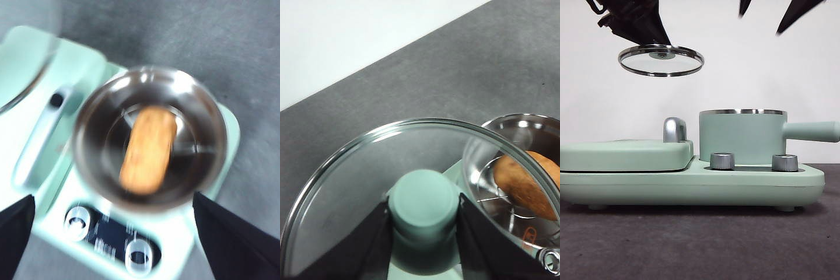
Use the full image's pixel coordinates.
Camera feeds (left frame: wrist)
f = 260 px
The orange-brown potato at (x=146, y=150) is positioned to the gripper's right.
Measured from the camera, the orange-brown potato at (x=146, y=150) is 262 mm away.
